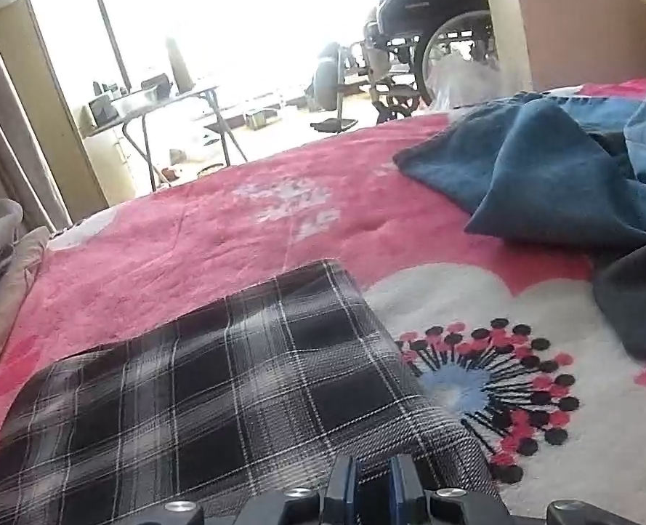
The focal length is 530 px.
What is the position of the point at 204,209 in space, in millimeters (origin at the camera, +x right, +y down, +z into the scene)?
(-125, -57, 568)

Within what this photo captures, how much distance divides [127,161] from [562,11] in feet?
5.629

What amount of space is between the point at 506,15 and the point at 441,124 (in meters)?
1.265

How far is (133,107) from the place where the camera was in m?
1.920

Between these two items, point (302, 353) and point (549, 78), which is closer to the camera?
point (302, 353)

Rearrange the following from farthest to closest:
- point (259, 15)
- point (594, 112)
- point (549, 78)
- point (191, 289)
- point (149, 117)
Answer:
1. point (259, 15)
2. point (149, 117)
3. point (549, 78)
4. point (594, 112)
5. point (191, 289)

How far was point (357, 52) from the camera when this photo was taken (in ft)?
7.491

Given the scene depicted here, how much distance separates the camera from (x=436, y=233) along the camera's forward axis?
400 millimetres

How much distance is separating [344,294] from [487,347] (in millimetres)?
83

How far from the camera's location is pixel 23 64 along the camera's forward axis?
61.35 inches

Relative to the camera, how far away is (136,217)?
61.1 cm

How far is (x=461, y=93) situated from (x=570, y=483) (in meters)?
1.801

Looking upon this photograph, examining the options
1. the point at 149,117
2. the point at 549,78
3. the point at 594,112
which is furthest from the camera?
the point at 149,117

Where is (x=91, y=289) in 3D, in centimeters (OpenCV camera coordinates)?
(-21.9, 2.0, 48.7)

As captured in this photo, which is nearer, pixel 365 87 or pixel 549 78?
pixel 549 78

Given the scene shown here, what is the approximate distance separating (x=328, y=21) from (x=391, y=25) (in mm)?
922

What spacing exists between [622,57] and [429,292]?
1.602 metres

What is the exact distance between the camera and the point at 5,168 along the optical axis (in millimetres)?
1372

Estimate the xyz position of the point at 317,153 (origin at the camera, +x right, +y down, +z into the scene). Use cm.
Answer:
(-0.8, -12.4, 61.8)

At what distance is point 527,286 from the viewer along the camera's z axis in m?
0.317

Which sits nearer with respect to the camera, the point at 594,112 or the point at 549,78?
the point at 594,112

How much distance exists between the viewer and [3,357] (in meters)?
0.429

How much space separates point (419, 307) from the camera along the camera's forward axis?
32.7 centimetres
